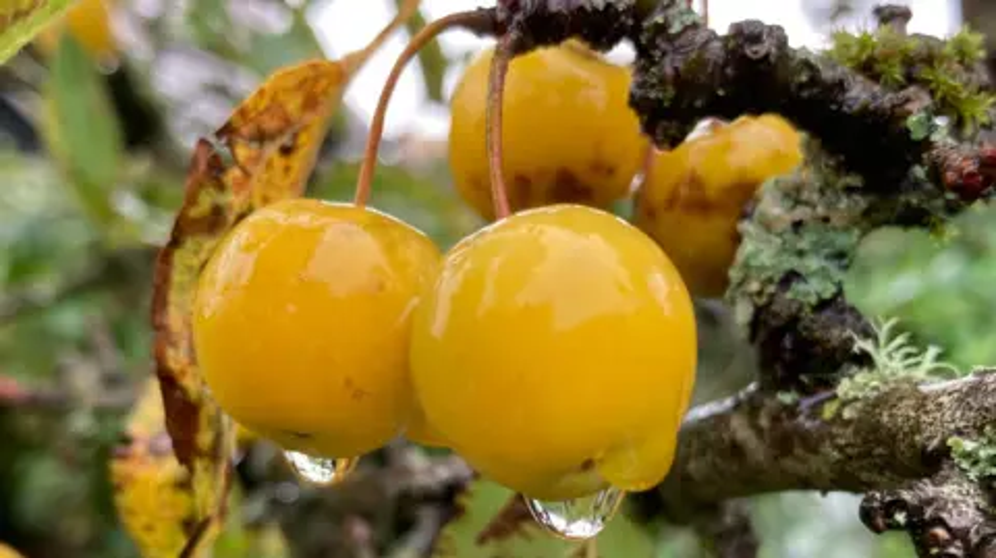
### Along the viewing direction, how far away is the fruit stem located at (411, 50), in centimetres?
About 16.2 centimetres.

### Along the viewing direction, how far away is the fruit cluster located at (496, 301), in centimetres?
About 13.8 centimetres.

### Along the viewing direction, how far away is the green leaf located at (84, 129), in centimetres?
About 29.2 centimetres.

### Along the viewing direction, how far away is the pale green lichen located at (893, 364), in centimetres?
About 16.2 centimetres.

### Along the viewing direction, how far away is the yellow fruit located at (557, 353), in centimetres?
About 13.6 centimetres.

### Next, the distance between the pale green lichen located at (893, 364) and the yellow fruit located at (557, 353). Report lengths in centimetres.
About 4.1 centimetres.

